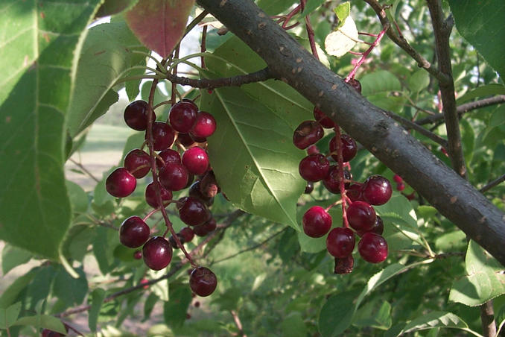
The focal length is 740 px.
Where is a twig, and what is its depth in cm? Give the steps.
Pixel: (222, 80)
Edge pixels: (168, 80), (272, 77)
Span in the image = √((272 - 168)² + (80 - 77)²) = 104 px
True span ≈ 2.9 cm
Distance = focal length · true span / span in the image = 740 · 2.9 / 104 = 20.6 cm
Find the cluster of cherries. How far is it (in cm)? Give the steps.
Pixel: (167, 183)
Edge pixels: (170, 108), (196, 293)
Span in the image = √((196 - 170)² + (293 - 108)²) = 187 px
True span ≈ 5.6 cm
Distance = focal length · true span / span in the image = 740 · 5.6 / 187 = 22.2 cm
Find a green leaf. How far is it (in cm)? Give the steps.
Pixel: (254, 156)
Edge pixels: (221, 89), (296, 229)
Span in the image = √((296 - 221)² + (229 - 89)²) = 159 px
True span ≈ 4.8 cm
Distance = focal length · true span / span in the image = 740 · 4.8 / 159 = 22.3 cm
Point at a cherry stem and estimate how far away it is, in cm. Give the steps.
Pixel: (155, 169)
Edge pixels: (161, 62), (194, 266)
Span in the image = √((194 - 161)² + (266 - 62)²) = 207 px
True span ≈ 5.9 cm
Distance = focal length · true span / span in the image = 740 · 5.9 / 207 = 21.1 cm
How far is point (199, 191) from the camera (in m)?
0.239
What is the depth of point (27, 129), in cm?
14.2
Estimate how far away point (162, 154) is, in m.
0.226
